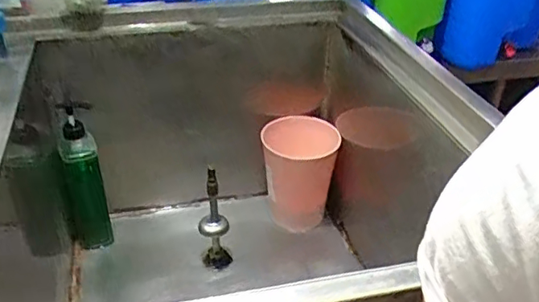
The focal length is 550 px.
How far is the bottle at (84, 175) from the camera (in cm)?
98.1
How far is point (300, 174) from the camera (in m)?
1.005
